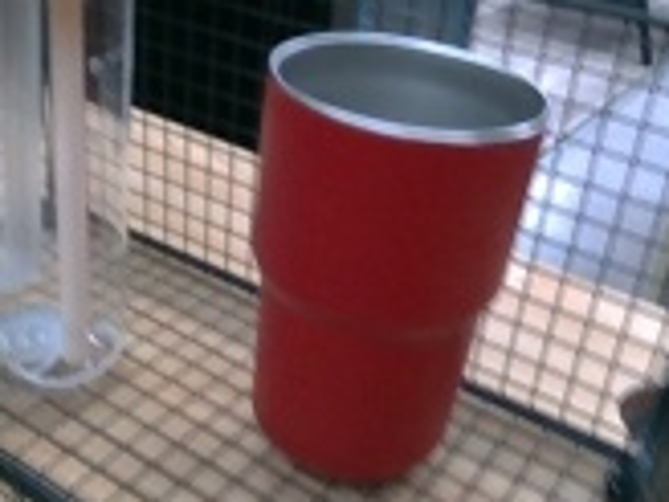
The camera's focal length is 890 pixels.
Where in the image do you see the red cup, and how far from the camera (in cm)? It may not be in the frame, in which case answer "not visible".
397,255, 24.5 centimetres

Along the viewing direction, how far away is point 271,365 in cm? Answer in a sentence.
It's about 29.5 centimetres away.

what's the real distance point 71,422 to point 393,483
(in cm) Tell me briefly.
11.8 centimetres

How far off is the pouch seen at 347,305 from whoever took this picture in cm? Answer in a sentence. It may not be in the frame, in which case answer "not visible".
not visible

